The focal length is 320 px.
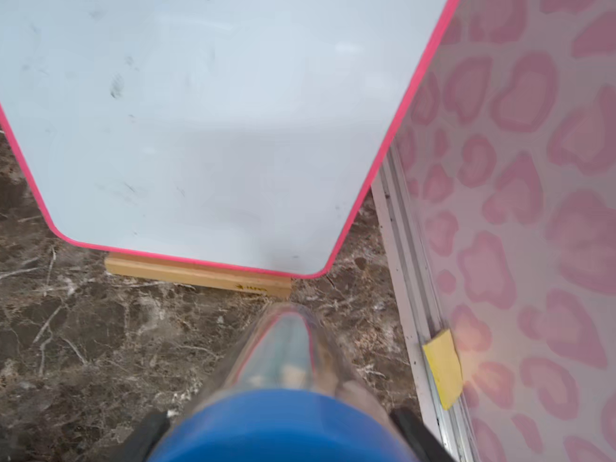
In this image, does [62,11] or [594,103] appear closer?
[62,11]

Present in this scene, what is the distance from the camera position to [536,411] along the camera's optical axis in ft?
1.225

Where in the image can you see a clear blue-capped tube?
[282,455]

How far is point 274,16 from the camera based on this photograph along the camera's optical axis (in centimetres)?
18.2

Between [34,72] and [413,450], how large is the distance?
0.271 metres

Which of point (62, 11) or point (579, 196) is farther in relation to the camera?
point (579, 196)

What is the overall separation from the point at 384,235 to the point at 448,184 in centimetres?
10.8

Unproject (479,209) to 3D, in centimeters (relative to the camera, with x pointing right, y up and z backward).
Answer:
(20.9, 2.3, -42.5)

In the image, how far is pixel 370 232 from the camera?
445mm

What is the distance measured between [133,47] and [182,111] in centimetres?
4.3

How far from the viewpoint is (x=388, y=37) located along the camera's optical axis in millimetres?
195

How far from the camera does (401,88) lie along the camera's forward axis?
215 millimetres

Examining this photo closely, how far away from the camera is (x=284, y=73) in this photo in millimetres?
202

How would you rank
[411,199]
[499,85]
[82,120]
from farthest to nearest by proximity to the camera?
[411,199]
[499,85]
[82,120]

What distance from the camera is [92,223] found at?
0.277 m

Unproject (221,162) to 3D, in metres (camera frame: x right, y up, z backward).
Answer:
(-0.069, 0.049, -0.242)

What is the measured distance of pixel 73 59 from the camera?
0.185 meters

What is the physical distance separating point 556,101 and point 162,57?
35.0 centimetres
